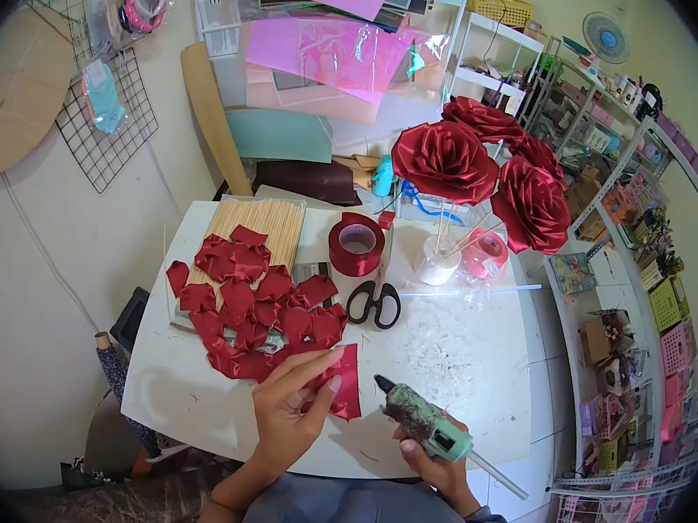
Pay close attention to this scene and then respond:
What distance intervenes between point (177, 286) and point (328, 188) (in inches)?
44.72

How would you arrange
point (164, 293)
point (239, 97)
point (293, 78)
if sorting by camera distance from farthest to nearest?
point (239, 97)
point (293, 78)
point (164, 293)

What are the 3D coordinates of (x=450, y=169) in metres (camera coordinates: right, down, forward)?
(0.083, -0.074, 0.198)

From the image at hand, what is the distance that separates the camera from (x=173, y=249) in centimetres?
38.4

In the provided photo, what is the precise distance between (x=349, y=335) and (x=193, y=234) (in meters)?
0.30

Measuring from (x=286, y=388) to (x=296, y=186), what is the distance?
4.161 ft

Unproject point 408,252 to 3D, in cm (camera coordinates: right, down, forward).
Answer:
(9.4, -1.4, 41.5)

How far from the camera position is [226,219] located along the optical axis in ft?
1.30

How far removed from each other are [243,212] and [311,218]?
112 mm

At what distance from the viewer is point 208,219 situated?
1.374 ft

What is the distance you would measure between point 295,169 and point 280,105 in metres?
0.44

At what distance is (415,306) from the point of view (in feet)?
1.22

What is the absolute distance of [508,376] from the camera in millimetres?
315

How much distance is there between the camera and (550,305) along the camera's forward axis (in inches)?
41.36

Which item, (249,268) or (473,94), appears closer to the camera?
(249,268)

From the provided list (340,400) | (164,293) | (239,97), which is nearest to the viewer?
(340,400)

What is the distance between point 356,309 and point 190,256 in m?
0.27

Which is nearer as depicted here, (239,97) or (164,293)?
(164,293)

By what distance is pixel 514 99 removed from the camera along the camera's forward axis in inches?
32.19

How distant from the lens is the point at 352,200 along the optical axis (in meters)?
1.37

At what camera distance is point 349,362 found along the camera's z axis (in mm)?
218

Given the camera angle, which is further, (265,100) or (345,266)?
(265,100)

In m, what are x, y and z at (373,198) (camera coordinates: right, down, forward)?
(0.134, -0.339, 1.415)
